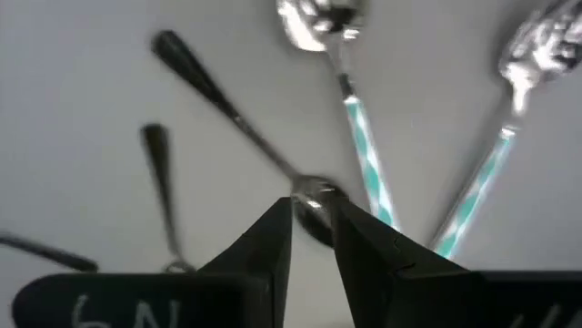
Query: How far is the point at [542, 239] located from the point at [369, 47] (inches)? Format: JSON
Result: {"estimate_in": 7.8}
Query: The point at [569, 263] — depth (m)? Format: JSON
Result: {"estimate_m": 0.229}
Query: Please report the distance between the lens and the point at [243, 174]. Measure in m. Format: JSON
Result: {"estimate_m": 0.201}
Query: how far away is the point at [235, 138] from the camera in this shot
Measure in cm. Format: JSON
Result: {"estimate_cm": 18.9}
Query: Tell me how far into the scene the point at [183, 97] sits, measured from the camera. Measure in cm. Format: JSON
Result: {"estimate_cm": 17.7}
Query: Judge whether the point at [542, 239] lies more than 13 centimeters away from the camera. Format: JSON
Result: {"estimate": true}
